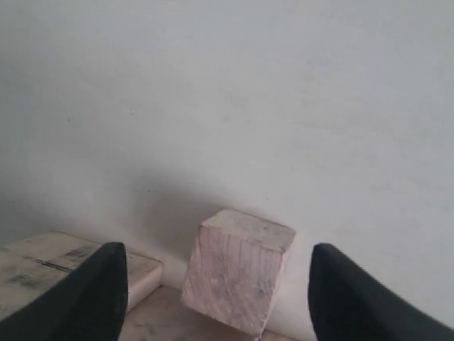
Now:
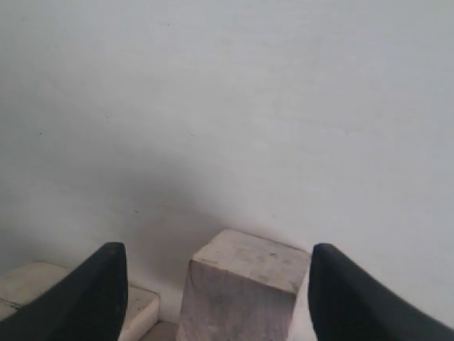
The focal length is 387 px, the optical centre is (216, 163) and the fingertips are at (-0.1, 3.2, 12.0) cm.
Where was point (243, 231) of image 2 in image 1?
[239, 210]
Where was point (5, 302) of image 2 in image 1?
[32, 259]
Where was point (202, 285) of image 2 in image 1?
[208, 246]
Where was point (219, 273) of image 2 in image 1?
[223, 236]
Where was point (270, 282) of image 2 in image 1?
[263, 244]
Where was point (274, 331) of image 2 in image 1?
[264, 282]
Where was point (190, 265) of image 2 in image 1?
[199, 230]
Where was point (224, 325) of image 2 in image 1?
[223, 278]
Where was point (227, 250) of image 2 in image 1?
[228, 221]
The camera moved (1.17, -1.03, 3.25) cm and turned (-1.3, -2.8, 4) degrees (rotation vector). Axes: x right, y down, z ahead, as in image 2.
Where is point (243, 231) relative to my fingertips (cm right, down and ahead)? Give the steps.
Match in image 1: (239, 210)
Lens distortion: small
Corrected for the turn = (239, 210) rotated by (1.3, 2.8, -4) degrees = (261, 199)
Parallax in y = 199 - 231 = -32 px
Pixels from centre = 199 - 163 = 36 px
Depth = (focal length × move down - pixels from centre × move ahead) / parallax = (387 × (-1.03) - 36 × 3.25) / (-32) = (-398.61 - 117) / (-32) = -515.61 / (-32) = 16.1 cm
Right of the camera = (x - centre x) × depth / focal length = (243 - 216) × 16.1 / 387 = 1.1 cm
Down from the camera = (y - centre y) × depth / focal length = (231 - 163) × 16.1 / 387 = 2.8 cm
From the fingertips = (right, down, depth) - fingertips = (1.1, 2.8, 16.1) - (-0.1, 3.2, 12.0) = (1.2, -0.4, 4.1) cm
Between the fingers? no
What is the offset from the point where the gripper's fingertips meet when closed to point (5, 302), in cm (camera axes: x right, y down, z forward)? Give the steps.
Match in image 1: (32, 259)
Lens distortion: small
Corrected for the turn = (32, 259) rotated by (1.3, 2.8, -4) degrees = (62, 259)
Parallax in x = 62 - 5 = 57 px
Pixels from centre = 62 - 216 = -154 px
Depth = (focal length × move right - pixels from centre × move ahead) / parallax = (387 × 1.17 - (-154) × 3.25) / 57 = (452.79 - (-500.5)) / 57 = 953.29 / 57 = 16.7 cm
Right of the camera = (x - centre x) × depth / focal length = (5 - 216) × 16.7 / 387 = -9.1 cm
Down from the camera = (y - centre y) × depth / focal length = (302 - 163) × 16.7 / 387 = 6.0 cm
From the fingertips = (right, down, depth) - fingertips = (-9.1, 6.0, 16.7) - (-0.1, 3.2, 12.0) = (-9.0, 2.8, 4.7) cm
Between the fingers? no
